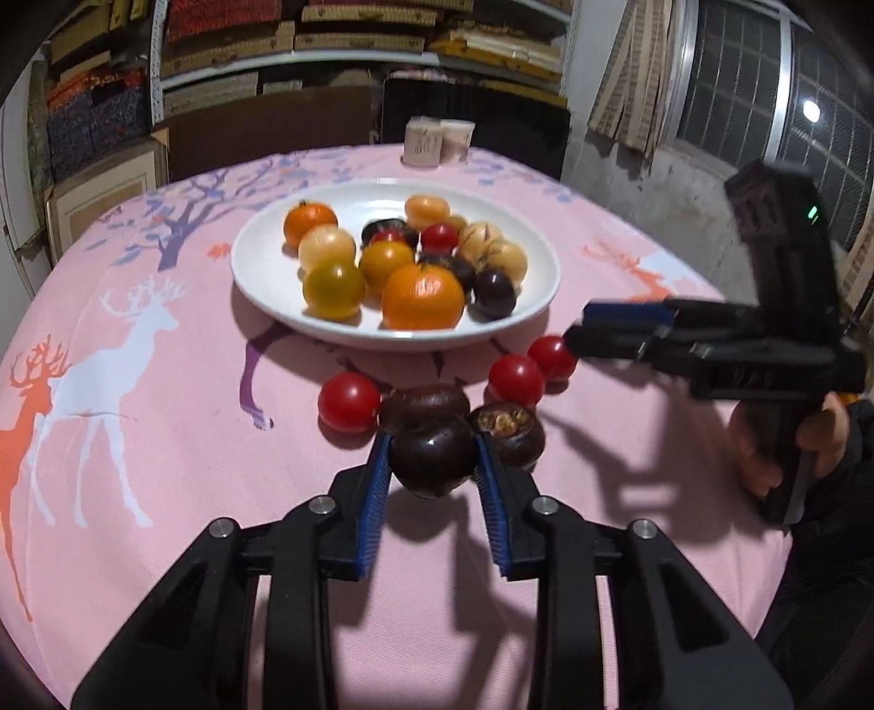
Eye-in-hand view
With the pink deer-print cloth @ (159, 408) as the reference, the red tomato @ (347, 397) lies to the right in the picture.
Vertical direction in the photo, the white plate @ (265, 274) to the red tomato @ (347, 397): down.
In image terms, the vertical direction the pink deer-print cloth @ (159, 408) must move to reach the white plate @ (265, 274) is up.
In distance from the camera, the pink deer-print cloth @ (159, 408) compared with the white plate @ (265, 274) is closer.
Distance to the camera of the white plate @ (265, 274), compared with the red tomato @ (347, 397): farther.
